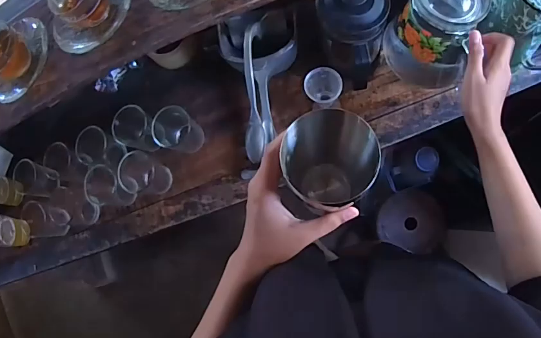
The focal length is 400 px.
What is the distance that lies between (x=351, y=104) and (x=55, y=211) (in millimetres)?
547

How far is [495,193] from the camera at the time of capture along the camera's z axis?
1.302 feet

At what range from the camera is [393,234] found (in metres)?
1.215

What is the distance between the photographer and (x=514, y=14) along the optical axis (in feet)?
1.348

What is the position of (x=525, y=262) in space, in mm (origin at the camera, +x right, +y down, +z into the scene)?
(273, 110, 360)

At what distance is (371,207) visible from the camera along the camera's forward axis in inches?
47.05

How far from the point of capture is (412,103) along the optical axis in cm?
56.8

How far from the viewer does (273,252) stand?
0.378 m

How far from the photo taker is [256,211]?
0.372 metres

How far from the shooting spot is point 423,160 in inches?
40.42

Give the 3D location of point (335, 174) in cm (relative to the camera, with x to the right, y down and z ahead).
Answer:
(7.6, 0.6, 45.9)

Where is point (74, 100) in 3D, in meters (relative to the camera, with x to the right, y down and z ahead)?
(-0.367, -0.117, 0.663)

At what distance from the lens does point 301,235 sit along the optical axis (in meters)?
0.370
